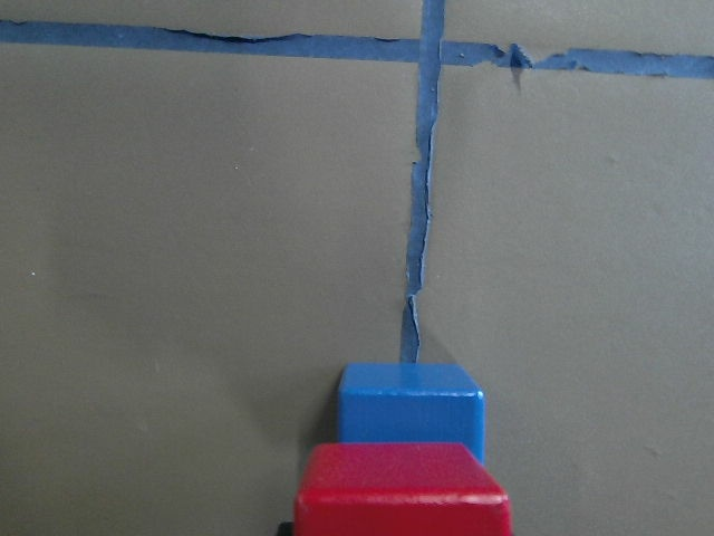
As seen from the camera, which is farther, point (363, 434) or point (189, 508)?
point (189, 508)

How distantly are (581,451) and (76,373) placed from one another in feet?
0.727

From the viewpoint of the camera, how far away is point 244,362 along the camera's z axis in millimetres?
225

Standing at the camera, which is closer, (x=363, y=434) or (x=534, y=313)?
(x=363, y=434)

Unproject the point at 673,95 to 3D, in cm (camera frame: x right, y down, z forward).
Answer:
(13.4, -7.4, 21.9)

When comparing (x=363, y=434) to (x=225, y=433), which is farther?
(x=225, y=433)

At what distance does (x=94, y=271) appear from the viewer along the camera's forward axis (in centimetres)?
22.5

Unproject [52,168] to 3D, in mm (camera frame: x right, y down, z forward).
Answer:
(-132, -45, 224)

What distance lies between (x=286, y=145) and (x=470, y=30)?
0.092 m

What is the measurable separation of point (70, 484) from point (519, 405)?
0.199 meters

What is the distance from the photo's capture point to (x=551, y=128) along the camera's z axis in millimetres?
220

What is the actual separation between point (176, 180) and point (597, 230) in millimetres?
181

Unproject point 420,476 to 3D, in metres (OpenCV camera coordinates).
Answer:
(0.016, 0.054, 0.136)

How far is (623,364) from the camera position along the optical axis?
0.222 metres

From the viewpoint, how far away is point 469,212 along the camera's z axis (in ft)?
0.727

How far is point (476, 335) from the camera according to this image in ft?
0.730

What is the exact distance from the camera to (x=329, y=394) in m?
0.224

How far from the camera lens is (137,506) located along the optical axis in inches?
8.92

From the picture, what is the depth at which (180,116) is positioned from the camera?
223 millimetres

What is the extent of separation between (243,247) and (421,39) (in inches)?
4.58

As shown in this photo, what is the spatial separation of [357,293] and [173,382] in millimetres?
89
